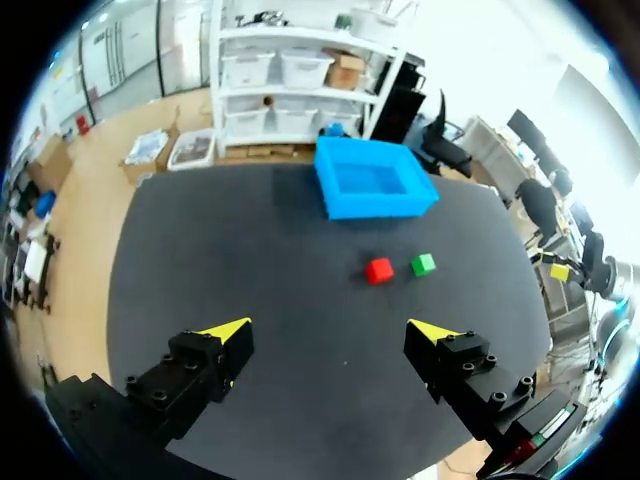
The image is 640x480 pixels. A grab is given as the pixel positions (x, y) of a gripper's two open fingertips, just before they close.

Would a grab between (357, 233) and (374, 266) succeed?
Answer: No

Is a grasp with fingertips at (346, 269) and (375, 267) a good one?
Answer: No

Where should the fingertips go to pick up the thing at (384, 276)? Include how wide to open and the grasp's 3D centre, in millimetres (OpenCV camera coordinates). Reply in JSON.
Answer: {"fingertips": [[367, 256], [387, 289]], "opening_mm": 65, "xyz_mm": [80, 47, 341]}

